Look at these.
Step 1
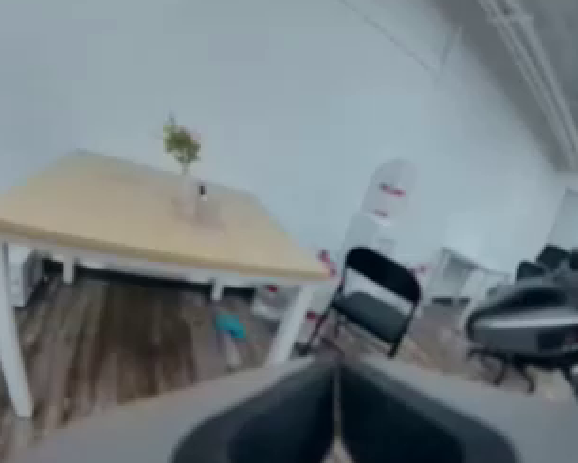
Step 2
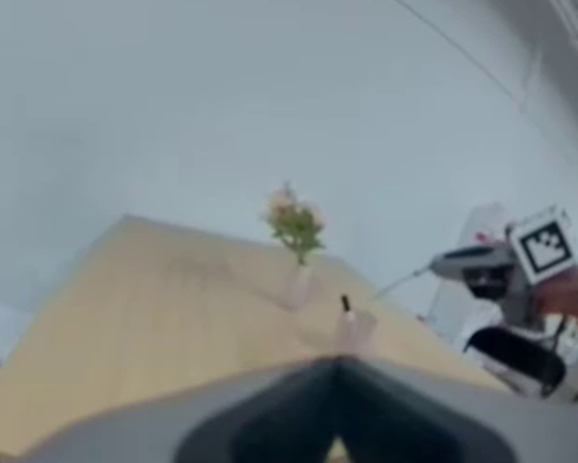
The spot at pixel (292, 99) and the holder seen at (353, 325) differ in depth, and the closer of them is the holder seen at (353, 325).
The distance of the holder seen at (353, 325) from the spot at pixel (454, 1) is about 186 cm.
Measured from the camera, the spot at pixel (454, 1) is 120 cm away.
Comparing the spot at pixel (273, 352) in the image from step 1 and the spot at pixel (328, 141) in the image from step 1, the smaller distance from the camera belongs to the spot at pixel (273, 352) in the image from step 1.
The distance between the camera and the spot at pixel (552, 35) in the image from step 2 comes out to 152 cm.
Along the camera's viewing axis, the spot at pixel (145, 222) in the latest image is 106 cm out.
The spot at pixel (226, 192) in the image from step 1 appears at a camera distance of 155 cm.
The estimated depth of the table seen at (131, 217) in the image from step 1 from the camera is 82 cm.
